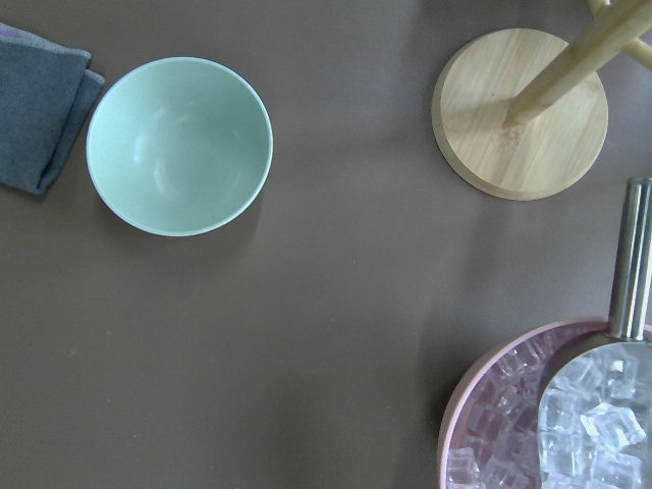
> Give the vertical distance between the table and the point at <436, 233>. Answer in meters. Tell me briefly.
Its height is 0.000 m.
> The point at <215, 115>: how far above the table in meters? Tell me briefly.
Its height is 0.018 m.
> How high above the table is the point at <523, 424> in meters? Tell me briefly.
Its height is 0.058 m.
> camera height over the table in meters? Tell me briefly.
The camera is at 0.391 m.
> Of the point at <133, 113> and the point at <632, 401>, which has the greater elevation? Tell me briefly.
It's the point at <632, 401>.
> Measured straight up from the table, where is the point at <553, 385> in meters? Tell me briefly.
It's 0.090 m up.
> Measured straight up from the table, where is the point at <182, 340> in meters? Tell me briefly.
Its height is 0.000 m.
